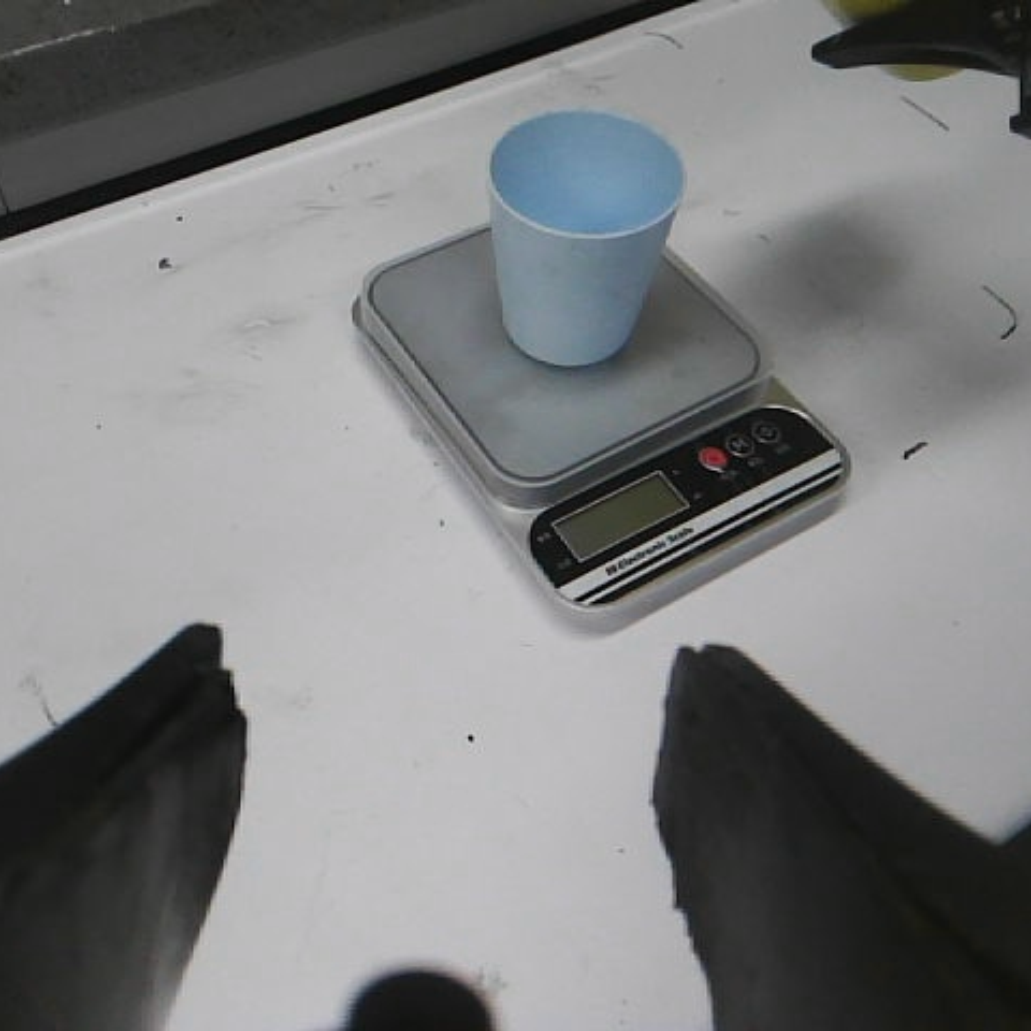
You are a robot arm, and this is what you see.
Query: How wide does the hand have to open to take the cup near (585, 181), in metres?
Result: 0.066m
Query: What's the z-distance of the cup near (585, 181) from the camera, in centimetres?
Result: 43.7cm
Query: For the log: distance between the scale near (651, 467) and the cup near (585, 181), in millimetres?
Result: 122mm
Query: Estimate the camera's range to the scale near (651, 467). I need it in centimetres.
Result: 43.7cm
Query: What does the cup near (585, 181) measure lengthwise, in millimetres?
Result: 101mm
